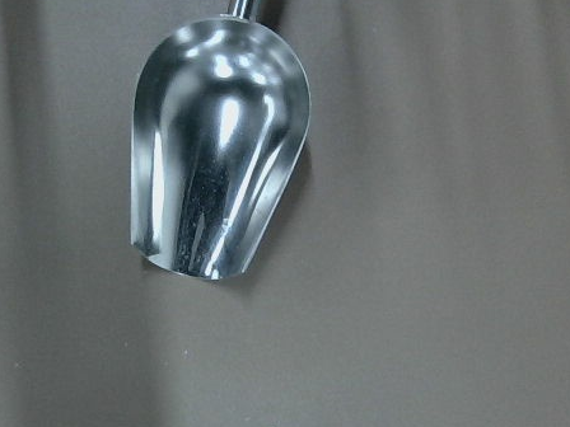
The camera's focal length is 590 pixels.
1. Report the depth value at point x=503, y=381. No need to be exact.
Somewhere near 36 cm.
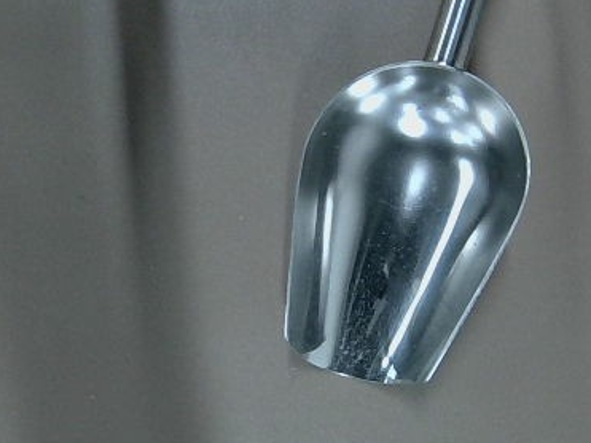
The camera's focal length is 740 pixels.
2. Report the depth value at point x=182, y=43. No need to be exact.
Somewhere near 36 cm.
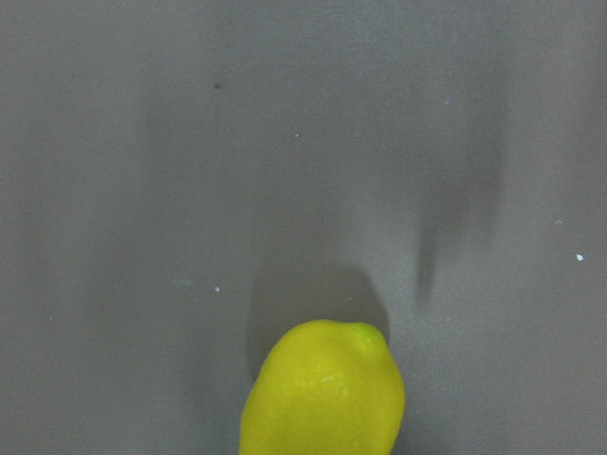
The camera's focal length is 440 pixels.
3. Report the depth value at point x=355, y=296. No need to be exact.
Somewhere near 21 cm.
